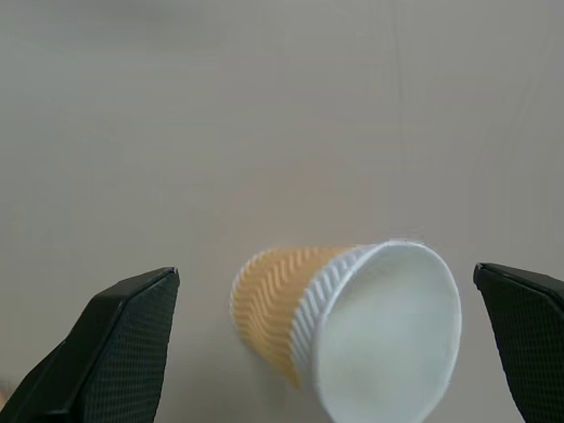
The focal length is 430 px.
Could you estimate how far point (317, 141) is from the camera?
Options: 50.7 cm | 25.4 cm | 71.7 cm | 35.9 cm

25.4 cm

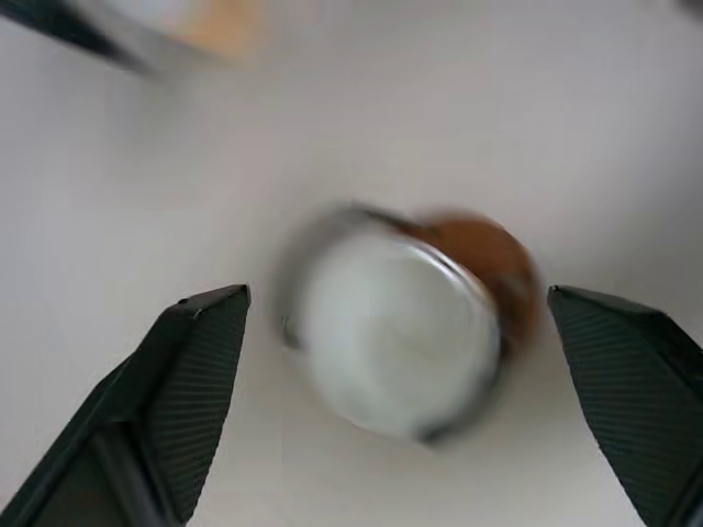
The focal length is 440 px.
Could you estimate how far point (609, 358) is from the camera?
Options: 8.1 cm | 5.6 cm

8.1 cm

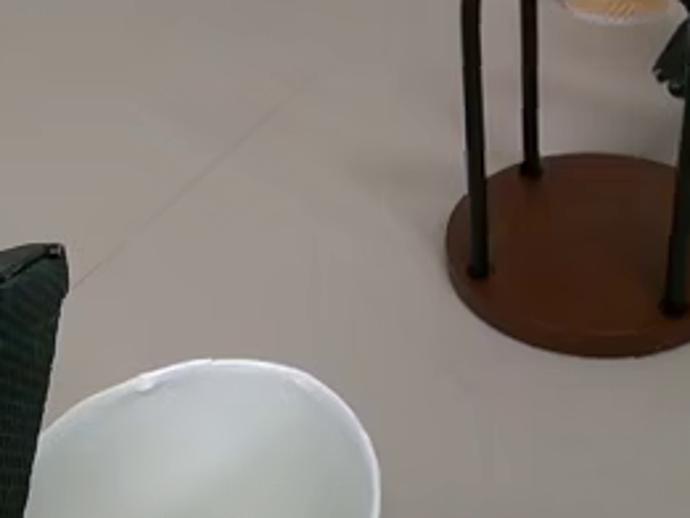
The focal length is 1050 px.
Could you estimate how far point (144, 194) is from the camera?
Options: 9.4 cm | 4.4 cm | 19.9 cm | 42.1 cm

42.1 cm

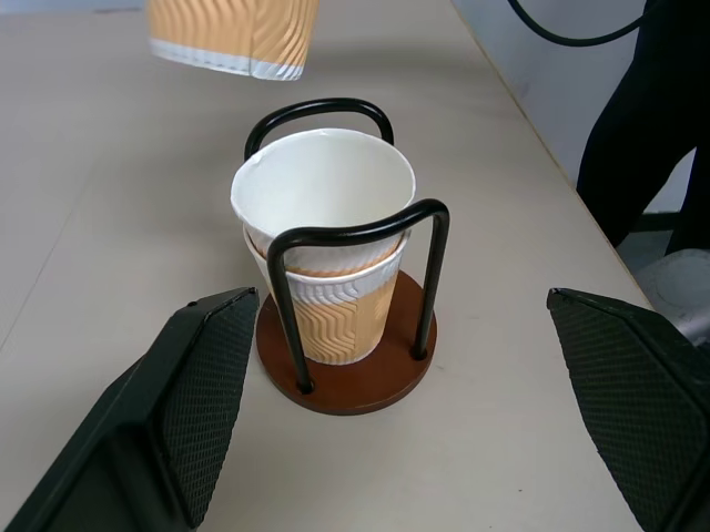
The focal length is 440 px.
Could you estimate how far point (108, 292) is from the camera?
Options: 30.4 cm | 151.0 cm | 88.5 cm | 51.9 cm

30.4 cm

